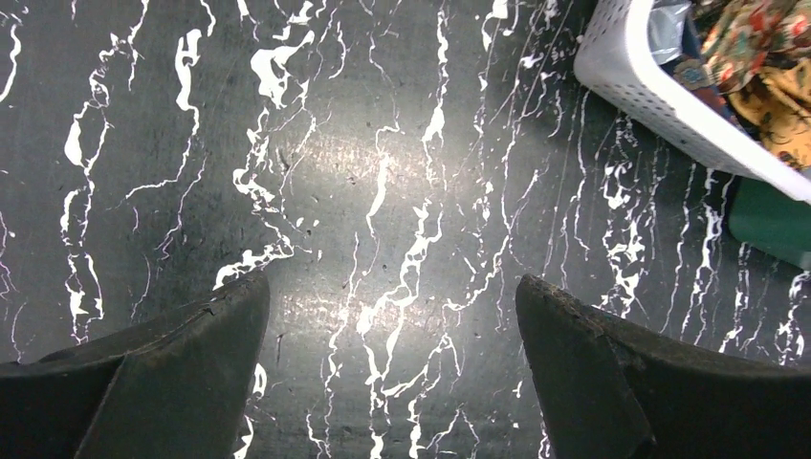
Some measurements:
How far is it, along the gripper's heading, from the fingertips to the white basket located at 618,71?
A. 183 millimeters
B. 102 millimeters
A

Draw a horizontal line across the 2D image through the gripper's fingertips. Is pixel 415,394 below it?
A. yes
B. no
A

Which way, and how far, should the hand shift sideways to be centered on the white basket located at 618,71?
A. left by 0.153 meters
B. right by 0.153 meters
B

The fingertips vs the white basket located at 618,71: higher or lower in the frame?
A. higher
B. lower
B

